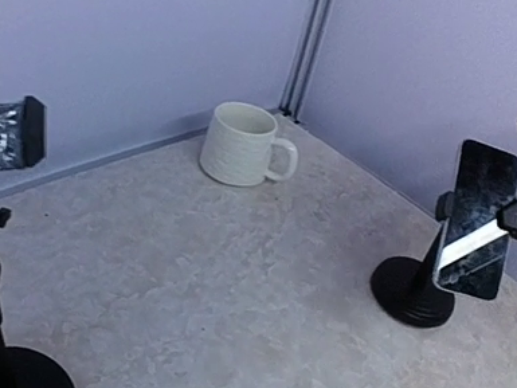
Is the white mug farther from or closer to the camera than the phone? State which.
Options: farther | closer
farther
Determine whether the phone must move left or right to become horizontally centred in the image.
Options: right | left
left
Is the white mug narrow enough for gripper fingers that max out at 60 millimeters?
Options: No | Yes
No
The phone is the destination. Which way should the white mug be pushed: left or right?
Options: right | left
right
